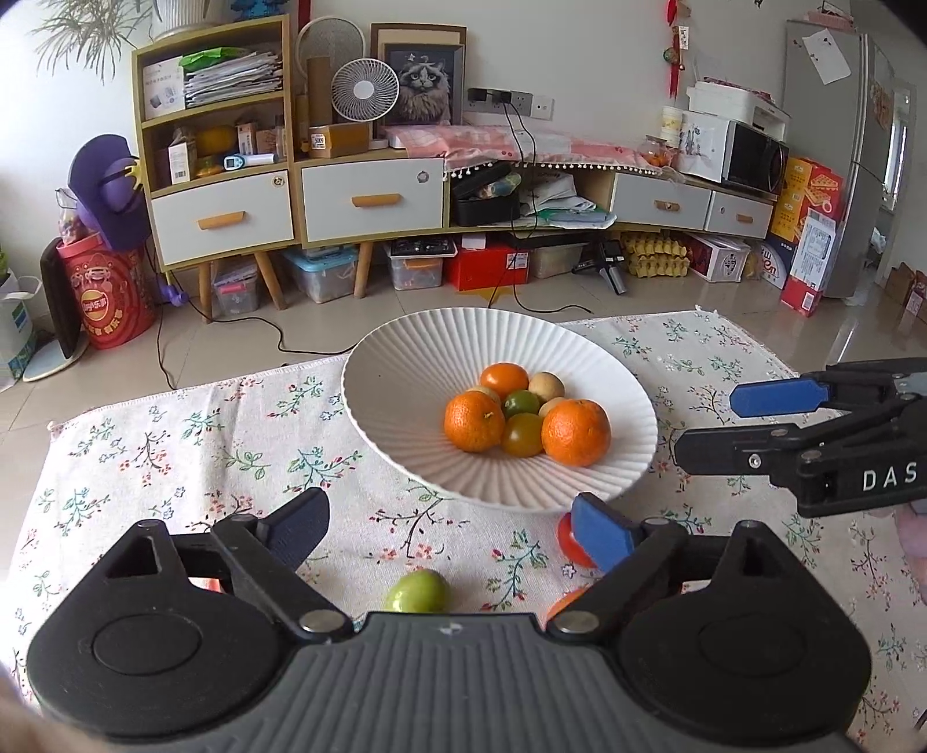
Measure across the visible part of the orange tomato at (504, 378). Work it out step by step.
Real size ~ 2.7 cm
Edges: (488, 366), (518, 389)
Size in pixels = sqrt((518 - 488)**2 + (389 - 366)**2) = 38 px
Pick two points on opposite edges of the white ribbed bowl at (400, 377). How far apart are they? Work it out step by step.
Real size ~ 20.0 cm
Edges: (343, 370), (655, 448)
Size in pixels = sqrt((655 - 343)**2 + (448 - 370)**2) = 322 px
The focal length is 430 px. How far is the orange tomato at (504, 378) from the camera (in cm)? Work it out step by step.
Depth = focal length * real size / size in pixels = 430 * 2.7 / 38 = 30.6 cm
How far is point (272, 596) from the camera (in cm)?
6.4
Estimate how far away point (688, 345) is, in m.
0.410
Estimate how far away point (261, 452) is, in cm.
28.2
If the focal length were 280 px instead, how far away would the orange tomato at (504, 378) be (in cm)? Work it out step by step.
Depth = focal length * real size / size in pixels = 280 * 2.7 / 38 = 19.9 cm
